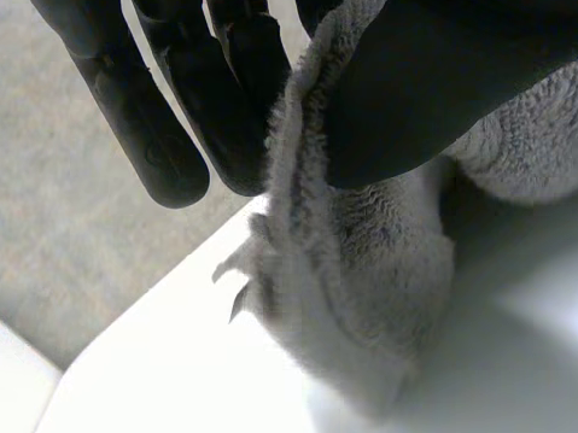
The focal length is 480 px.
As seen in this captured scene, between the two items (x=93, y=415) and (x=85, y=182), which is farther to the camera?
(x=85, y=182)

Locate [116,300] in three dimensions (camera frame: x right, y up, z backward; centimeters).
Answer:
(-22.2, -10.9, -62.0)

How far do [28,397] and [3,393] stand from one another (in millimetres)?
32

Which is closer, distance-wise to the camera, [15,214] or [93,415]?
[93,415]

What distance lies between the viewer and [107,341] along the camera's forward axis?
56.6 centimetres

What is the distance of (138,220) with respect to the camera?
60.6 cm

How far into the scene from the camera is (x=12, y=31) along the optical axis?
21.04 inches

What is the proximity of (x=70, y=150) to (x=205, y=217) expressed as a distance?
18.2cm

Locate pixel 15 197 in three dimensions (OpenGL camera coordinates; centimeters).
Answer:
(-32.7, 2.3, -57.1)

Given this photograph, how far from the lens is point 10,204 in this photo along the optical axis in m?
0.57

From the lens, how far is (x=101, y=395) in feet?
1.47

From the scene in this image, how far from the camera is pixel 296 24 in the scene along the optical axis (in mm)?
599

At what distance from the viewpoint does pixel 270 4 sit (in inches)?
23.14

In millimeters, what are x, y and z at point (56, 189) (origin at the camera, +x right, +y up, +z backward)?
(-282, 32, -579)

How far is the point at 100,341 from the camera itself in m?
0.58

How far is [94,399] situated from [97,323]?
0.19m

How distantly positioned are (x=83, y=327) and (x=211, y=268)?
0.22m

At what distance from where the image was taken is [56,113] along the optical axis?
56.1 centimetres

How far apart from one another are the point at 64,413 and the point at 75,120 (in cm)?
32.4

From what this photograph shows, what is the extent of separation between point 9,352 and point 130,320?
0.14 meters
